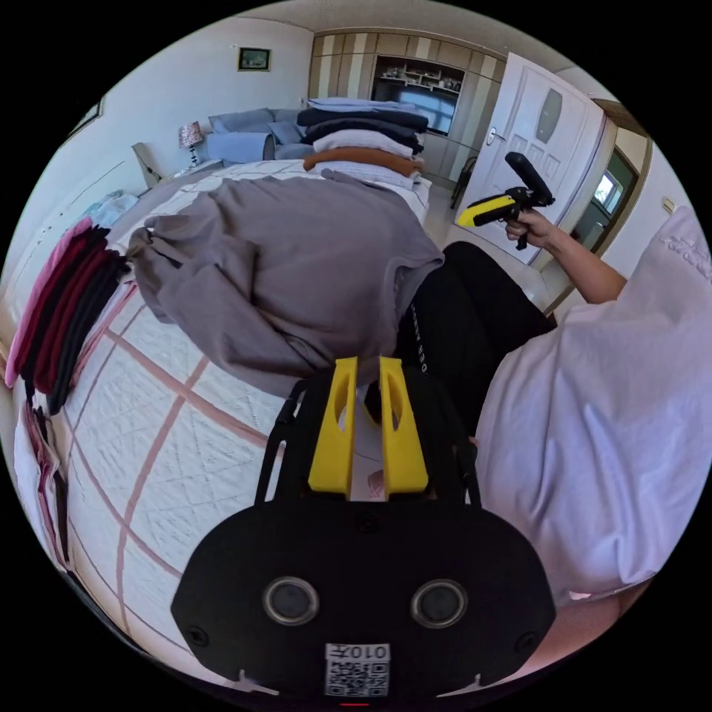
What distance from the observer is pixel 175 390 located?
18.3cm

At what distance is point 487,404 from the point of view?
0.24 metres

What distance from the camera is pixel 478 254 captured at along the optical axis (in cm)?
45.3

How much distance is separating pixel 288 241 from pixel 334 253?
8.4 cm

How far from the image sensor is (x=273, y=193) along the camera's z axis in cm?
42.6

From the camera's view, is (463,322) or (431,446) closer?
(431,446)

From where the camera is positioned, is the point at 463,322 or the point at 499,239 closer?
the point at 463,322

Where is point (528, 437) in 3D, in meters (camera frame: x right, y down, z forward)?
(0.175, 0.076, 0.164)

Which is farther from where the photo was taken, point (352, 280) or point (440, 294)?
point (440, 294)

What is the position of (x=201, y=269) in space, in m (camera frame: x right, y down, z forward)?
(-0.261, -0.155, 0.266)

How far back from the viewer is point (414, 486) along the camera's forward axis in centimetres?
6.0

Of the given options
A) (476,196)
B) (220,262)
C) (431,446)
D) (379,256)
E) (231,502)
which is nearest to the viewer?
(431,446)

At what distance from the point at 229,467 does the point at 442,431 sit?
19.9 centimetres

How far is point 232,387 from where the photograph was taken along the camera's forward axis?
0.653 feet

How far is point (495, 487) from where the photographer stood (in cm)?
17.2

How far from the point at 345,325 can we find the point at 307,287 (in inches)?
2.94

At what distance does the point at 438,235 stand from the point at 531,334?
72.77 inches

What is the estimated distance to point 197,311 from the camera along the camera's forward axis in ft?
0.72

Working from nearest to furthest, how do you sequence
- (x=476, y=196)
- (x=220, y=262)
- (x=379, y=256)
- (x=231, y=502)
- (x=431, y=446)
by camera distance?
(x=431, y=446) → (x=231, y=502) → (x=220, y=262) → (x=379, y=256) → (x=476, y=196)

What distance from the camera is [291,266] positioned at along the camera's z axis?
0.904 ft

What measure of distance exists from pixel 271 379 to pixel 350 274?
0.659 ft

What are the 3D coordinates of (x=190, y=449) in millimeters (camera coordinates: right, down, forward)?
(-173, 89, 161)

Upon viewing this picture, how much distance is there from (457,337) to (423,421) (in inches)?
12.29
